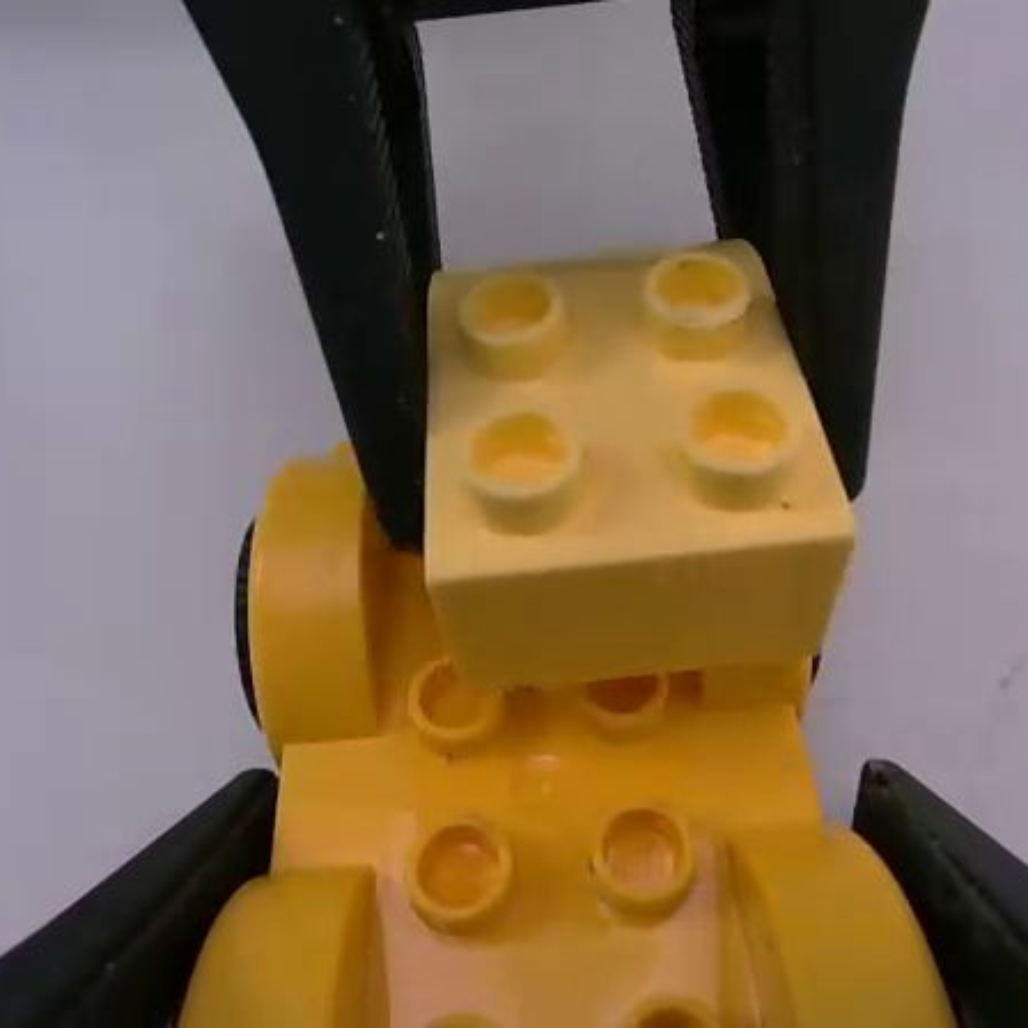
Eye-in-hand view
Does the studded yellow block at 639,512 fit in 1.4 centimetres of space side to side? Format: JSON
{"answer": false}
